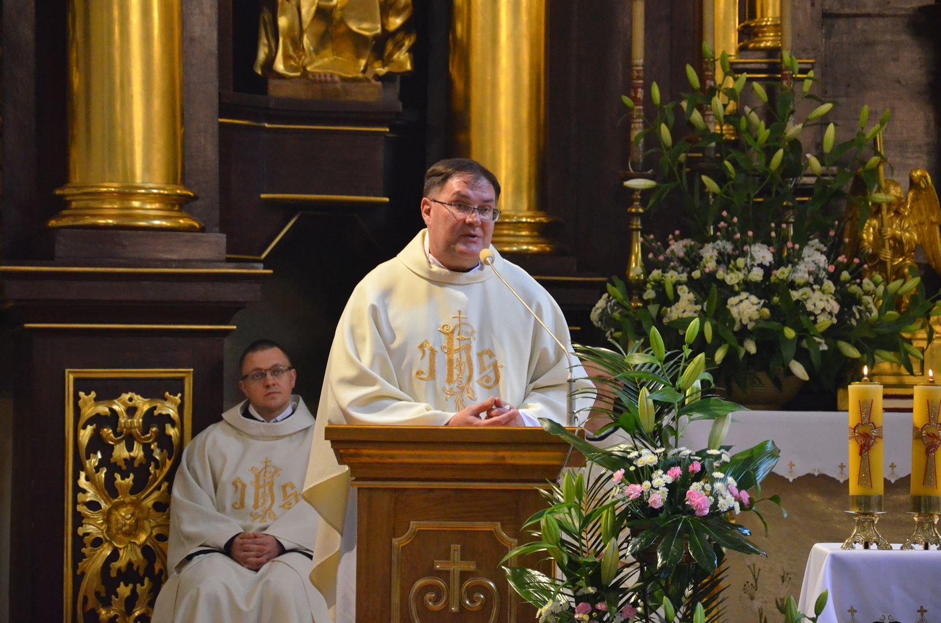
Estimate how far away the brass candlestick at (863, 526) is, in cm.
666.4
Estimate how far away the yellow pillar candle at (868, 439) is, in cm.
653.1
